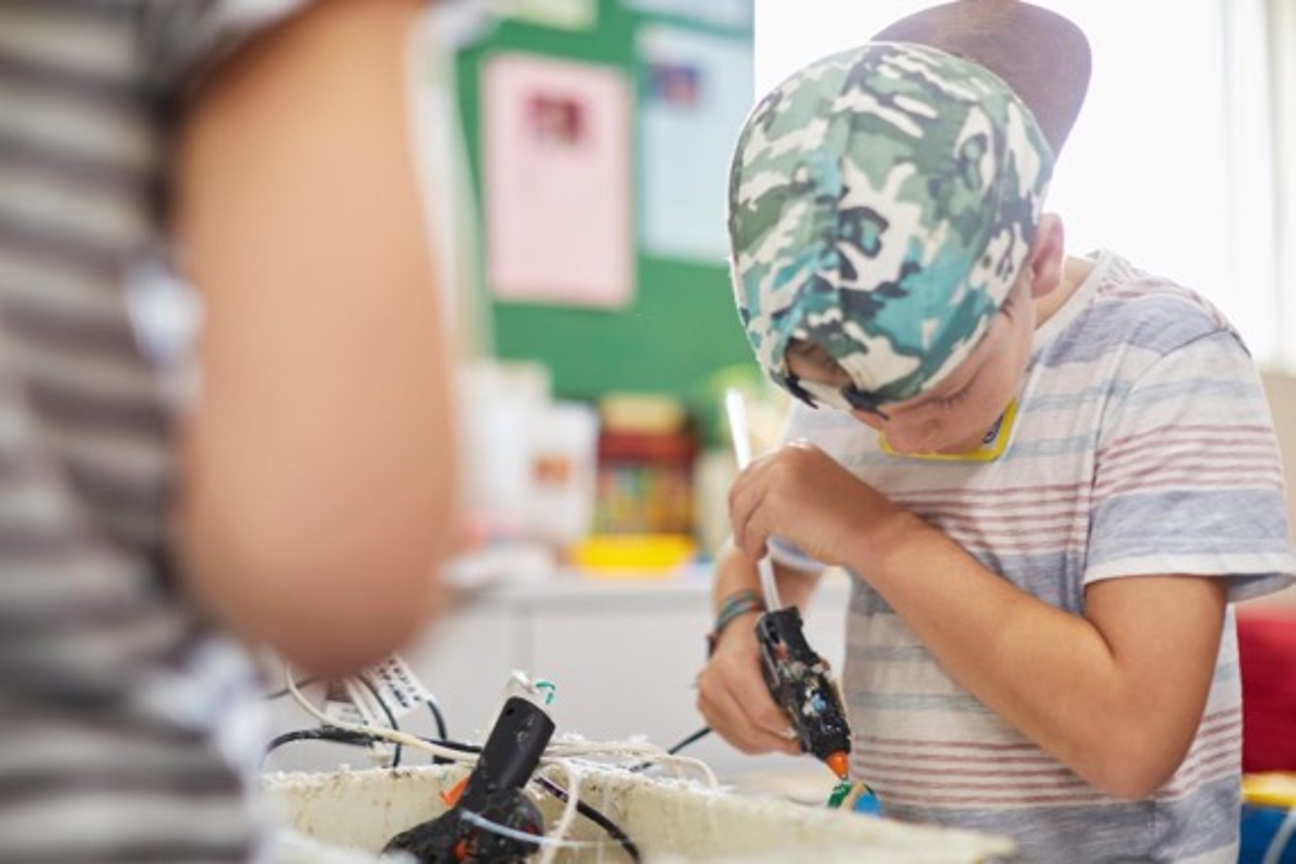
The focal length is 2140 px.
### Distance of the pinned paper at pixel 558,183 relative to the camouflage cap at pixel 883,212, in centimeters?
145

### Could you estimate how far the camouflage cap is from the camera, in centimeters?
113

### How far from the camera would you say the pinned paper at pixel 558,183 is, in centimeters?
254

### Which is nearer to us in this shot, the surface at 1288,3 or the striped sleeve at pixel 1190,460?
striped sleeve at pixel 1190,460

### Now determine: the surface at 137,499 or the surface at 1251,289, which is farther from the camera?
surface at 1251,289

### What's the camera depth reading for the surface at 590,478, in centimeters?
249

